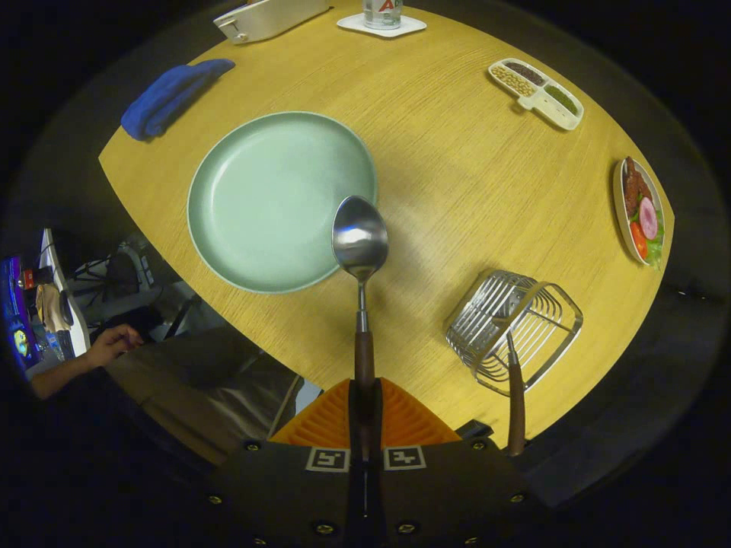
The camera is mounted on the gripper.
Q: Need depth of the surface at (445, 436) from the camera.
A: Looks like 3.0 inches.
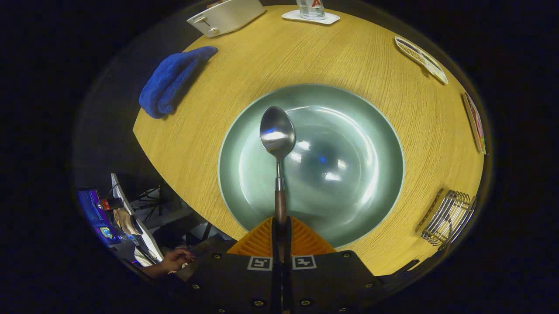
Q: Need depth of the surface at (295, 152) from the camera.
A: Looks like 6.4 inches.
